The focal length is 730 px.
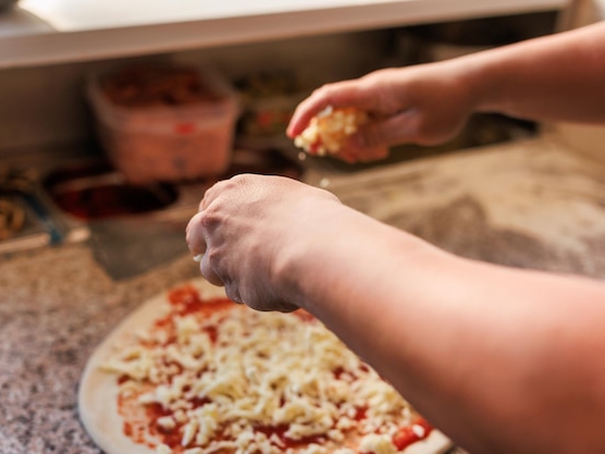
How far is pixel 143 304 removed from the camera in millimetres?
995

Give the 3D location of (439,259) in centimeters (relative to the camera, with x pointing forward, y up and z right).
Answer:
(47, -2, 9)

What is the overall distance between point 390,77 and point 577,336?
21.2 inches

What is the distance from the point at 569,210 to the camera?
1259 millimetres

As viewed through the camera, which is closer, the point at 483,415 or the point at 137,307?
the point at 483,415

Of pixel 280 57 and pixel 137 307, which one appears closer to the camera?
pixel 137 307

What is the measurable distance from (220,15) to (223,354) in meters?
0.50

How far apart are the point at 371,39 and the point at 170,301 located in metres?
0.83

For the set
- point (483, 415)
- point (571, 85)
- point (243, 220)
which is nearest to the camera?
point (483, 415)

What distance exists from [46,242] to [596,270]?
0.83 metres

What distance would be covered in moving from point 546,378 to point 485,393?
35mm

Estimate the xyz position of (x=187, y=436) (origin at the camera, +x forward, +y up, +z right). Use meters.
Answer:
(0.77, -0.22, -0.12)

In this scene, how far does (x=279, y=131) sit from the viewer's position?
1.44 metres

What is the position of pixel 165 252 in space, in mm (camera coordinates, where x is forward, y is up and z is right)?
(1112, -38, -208)

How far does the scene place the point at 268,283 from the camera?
0.53m

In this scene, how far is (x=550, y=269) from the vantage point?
110 cm

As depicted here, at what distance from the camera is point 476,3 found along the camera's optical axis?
127 centimetres

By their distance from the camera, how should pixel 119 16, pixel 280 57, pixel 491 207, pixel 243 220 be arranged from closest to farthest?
pixel 243 220 < pixel 119 16 < pixel 491 207 < pixel 280 57

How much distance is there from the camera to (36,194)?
121 cm

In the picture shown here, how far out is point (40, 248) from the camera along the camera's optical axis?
1109 mm

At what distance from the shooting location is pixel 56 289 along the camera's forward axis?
1.02 m

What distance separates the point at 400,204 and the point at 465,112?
0.38 meters

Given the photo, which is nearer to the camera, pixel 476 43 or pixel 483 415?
pixel 483 415
